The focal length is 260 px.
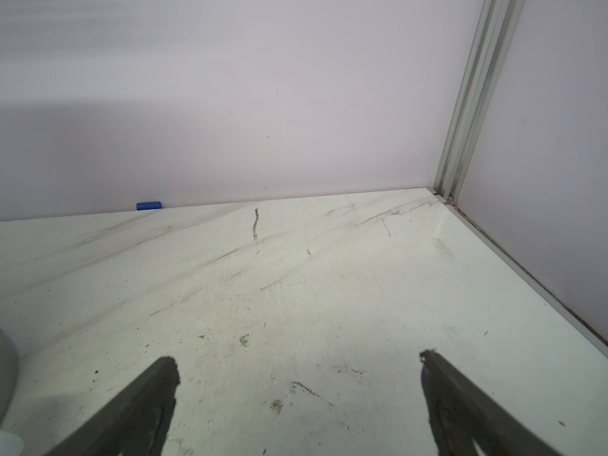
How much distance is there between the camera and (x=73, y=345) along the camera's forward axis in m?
0.21

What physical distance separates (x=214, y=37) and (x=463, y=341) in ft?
1.32

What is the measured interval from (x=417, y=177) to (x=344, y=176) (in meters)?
0.13

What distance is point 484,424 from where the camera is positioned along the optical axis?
0.214 ft

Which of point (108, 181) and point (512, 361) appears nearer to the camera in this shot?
point (512, 361)

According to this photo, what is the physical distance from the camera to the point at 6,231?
342 millimetres

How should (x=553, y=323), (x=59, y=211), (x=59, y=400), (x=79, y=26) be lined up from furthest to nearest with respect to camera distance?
(x=59, y=211) > (x=79, y=26) > (x=553, y=323) > (x=59, y=400)

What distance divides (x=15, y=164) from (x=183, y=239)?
0.28 metres

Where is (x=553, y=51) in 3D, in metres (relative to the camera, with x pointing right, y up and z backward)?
(0.272, 0.181, -0.284)

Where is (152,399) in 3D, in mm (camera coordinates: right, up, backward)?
(-48, -51, -81)

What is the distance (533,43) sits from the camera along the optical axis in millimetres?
304

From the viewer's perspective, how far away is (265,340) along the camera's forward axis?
0.22 m

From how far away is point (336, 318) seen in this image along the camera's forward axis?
23.5 centimetres

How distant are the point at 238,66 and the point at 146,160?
7.52 inches

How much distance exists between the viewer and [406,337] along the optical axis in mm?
222

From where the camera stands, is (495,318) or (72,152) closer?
(495,318)

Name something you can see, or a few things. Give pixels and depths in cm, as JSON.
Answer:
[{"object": "small blue cap", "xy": [148, 205], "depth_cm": 40.9}]

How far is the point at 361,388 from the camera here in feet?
0.62
